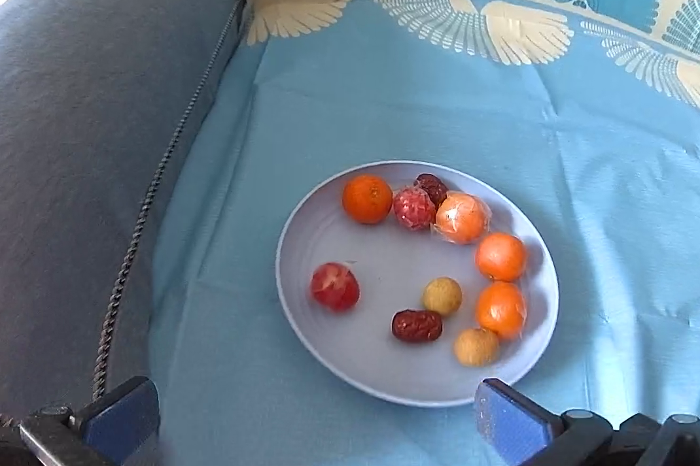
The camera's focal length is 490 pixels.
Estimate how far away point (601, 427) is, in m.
0.09
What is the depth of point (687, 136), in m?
0.45
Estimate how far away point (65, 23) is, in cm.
27.5
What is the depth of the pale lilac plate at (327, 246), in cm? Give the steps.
Actual size ≈ 19.8 cm
Edges: (288, 219), (546, 348)
Size in pixels = √((546 - 288)² + (348 - 219)²) = 288 px
Distance = focal length · actual size / size in pixels = 490 · 19.8 / 288 = 33.7 cm
